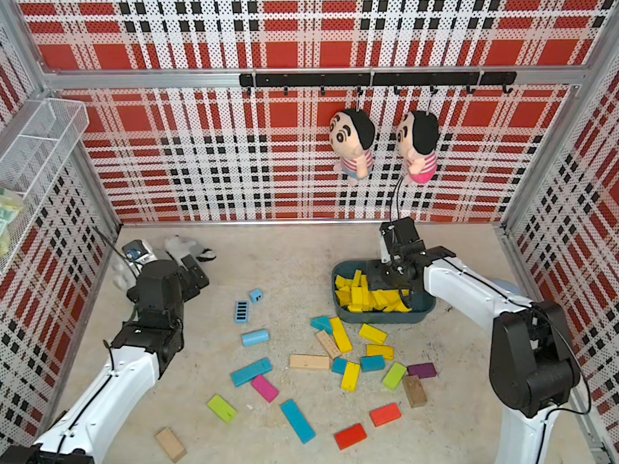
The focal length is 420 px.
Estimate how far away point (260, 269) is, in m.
1.132
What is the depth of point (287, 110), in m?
0.999
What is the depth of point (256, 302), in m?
1.057
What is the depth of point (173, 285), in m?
0.647
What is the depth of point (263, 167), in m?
1.141
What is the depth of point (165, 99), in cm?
97.0
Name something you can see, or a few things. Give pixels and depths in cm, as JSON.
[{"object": "black hook rail", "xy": [247, 81], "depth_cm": 89.7}, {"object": "blue-shirt hanging plush doll", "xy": [351, 132], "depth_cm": 92.4}]
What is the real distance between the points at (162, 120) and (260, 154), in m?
0.257
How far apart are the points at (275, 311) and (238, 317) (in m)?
0.094
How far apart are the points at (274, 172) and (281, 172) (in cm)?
1.9
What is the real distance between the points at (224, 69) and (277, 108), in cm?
14.9
